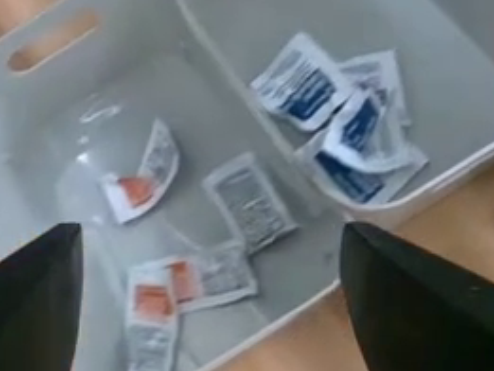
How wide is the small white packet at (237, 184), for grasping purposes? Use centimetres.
about 3.1 cm
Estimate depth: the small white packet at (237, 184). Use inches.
about 13.2 in
